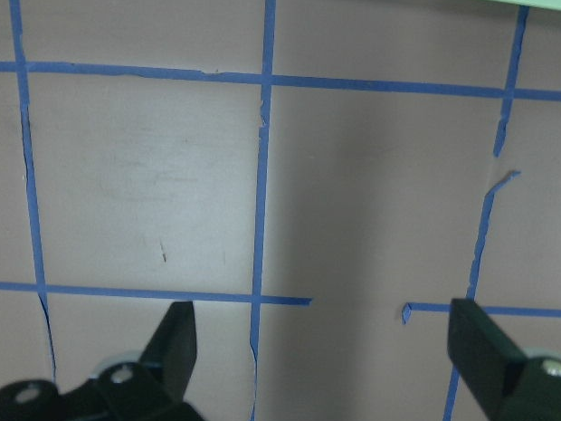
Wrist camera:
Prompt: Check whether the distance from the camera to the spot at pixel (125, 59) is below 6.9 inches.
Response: no

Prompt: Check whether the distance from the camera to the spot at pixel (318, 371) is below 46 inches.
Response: yes

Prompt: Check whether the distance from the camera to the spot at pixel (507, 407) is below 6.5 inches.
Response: yes

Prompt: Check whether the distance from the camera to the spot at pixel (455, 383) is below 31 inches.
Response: yes

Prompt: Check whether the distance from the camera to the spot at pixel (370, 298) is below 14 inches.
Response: no

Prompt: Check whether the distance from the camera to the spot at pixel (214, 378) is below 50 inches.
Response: yes

